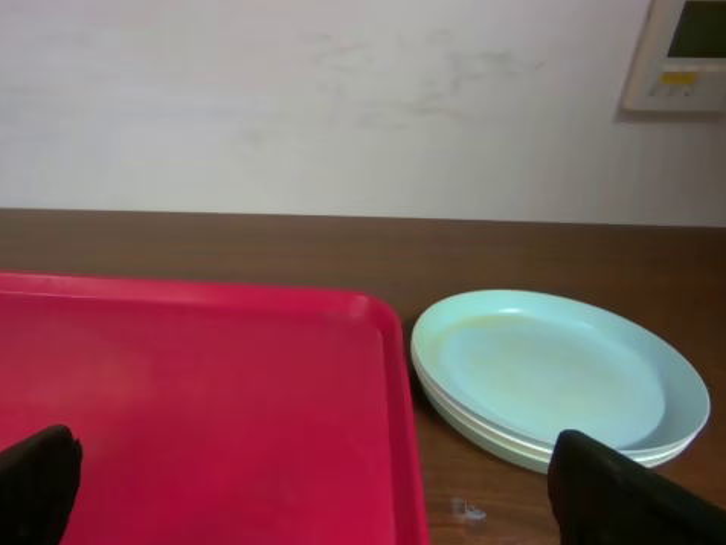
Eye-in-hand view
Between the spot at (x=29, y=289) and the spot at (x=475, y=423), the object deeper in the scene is the spot at (x=29, y=289).
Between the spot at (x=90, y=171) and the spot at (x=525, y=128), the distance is 20.5 in.
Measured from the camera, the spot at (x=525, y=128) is 23.3 in away.
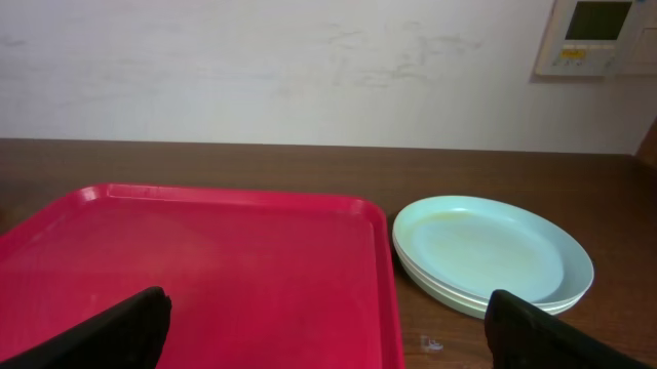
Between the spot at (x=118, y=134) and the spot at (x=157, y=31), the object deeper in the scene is the spot at (x=118, y=134).
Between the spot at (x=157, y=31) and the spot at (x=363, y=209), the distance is 17.3 in.
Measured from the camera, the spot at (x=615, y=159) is 23.6 in away.
